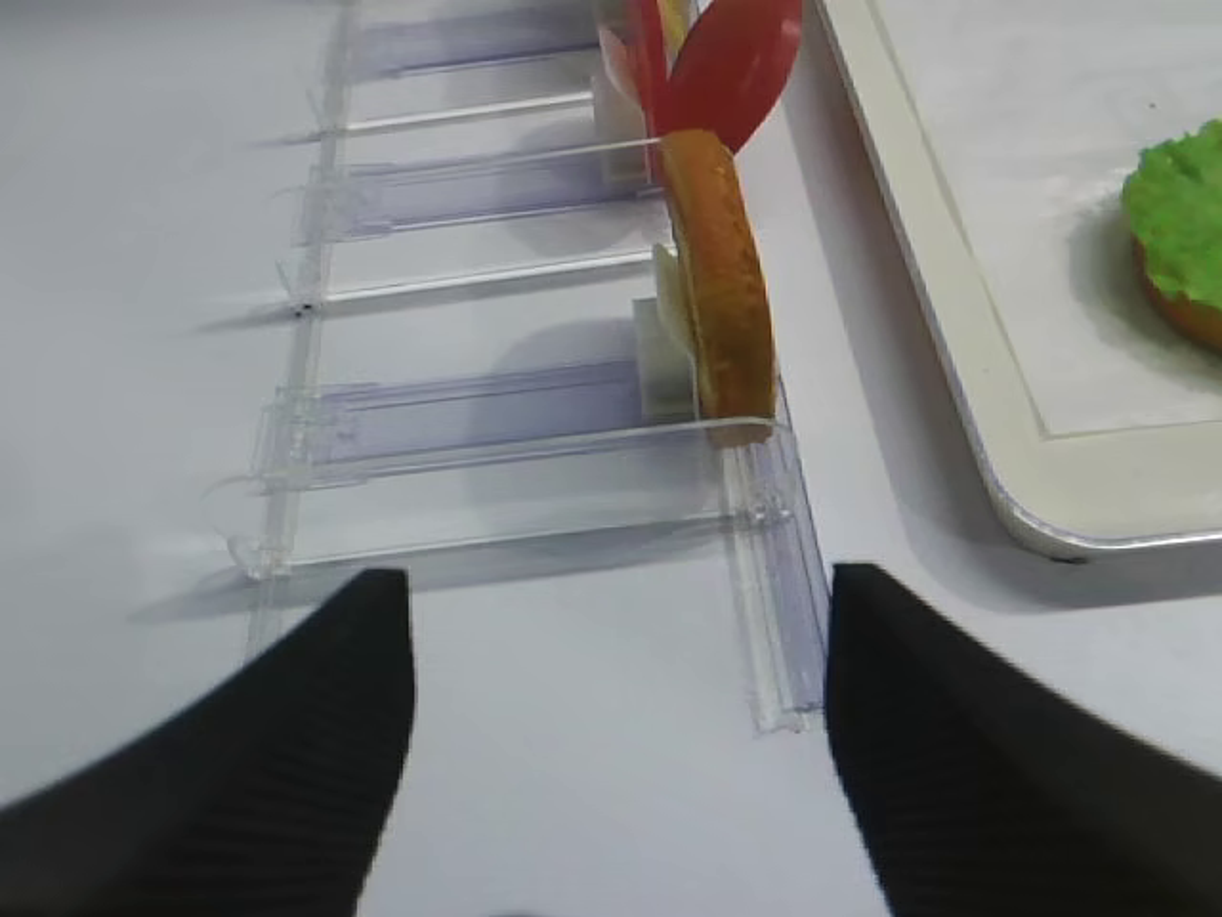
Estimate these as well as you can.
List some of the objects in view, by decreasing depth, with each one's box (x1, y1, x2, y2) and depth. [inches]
- clear acrylic rack: [208, 0, 827, 732]; 13.8 in
- white tray: [823, 0, 1222, 560]; 12.0 in
- brown oval slice: [661, 130, 777, 420]; 9.8 in

